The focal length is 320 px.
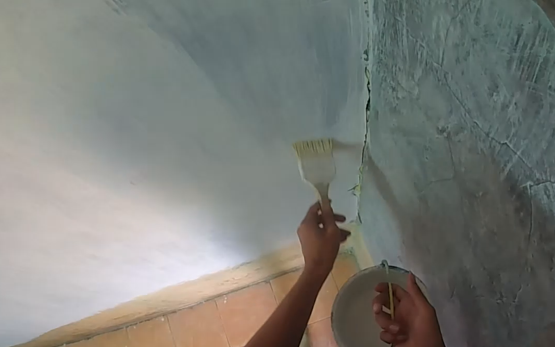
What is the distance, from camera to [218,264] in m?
1.104

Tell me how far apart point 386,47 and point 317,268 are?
35.7cm

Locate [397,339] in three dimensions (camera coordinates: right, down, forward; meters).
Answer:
(0.168, 0.219, 0.374)

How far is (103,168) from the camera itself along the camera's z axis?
1.514 ft

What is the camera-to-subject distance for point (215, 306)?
59.81 inches

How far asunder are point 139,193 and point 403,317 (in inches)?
19.31

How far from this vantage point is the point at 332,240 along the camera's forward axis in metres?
0.529

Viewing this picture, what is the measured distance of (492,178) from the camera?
0.253 metres

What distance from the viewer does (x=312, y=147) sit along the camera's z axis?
59.7cm

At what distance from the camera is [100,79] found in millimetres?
325

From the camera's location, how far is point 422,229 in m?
0.484

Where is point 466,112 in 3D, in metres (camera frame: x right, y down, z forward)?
(0.176, -0.065, 0.261)

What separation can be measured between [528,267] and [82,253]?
81.5 centimetres

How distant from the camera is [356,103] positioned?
1.730 ft

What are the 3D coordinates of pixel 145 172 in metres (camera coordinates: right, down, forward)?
(-0.220, -0.009, 0.509)

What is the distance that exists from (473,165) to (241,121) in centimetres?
33.3
